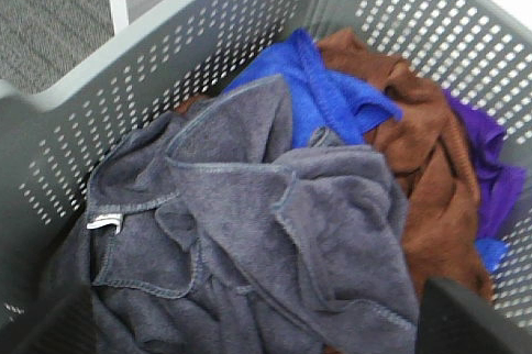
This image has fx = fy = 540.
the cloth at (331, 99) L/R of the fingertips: Right.
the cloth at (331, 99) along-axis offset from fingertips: 11.2 in.
